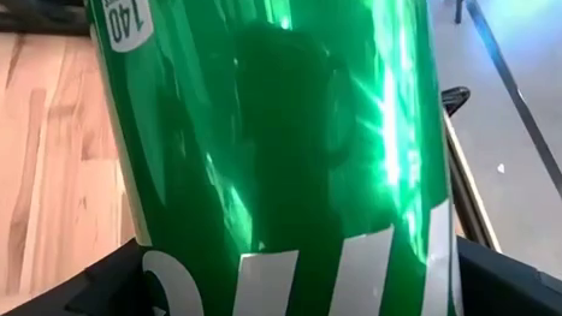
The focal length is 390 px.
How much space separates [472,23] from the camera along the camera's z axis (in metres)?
2.290

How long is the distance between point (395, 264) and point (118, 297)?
0.155 ft

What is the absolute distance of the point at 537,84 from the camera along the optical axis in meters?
2.140

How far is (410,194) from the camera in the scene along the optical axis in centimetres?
6.6

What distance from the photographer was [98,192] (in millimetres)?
407

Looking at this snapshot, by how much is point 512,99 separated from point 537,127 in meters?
0.189

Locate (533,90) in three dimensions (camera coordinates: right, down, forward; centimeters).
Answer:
(134.2, -35.6, 210.9)

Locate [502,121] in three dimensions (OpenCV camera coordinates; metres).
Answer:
(1.079, -0.174, 1.930)

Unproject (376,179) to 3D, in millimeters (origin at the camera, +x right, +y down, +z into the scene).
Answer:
(15, 4, 64)

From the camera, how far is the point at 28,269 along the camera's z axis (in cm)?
35.5

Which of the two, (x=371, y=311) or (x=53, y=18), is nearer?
(x=371, y=311)

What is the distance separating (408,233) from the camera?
65mm

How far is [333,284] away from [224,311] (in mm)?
19

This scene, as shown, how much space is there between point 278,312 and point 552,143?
2309 millimetres

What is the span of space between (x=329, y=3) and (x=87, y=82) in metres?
0.480

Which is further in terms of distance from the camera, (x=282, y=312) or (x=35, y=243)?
(x=35, y=243)

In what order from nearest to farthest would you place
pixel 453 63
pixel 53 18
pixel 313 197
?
pixel 313 197 < pixel 53 18 < pixel 453 63

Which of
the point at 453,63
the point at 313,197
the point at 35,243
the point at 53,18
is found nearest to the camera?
the point at 313,197

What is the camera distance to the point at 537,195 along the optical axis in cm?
175.0

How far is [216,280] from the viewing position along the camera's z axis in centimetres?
6.4

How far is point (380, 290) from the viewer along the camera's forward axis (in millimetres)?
64

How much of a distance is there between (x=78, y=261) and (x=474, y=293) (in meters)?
0.382

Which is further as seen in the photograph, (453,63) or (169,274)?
(453,63)
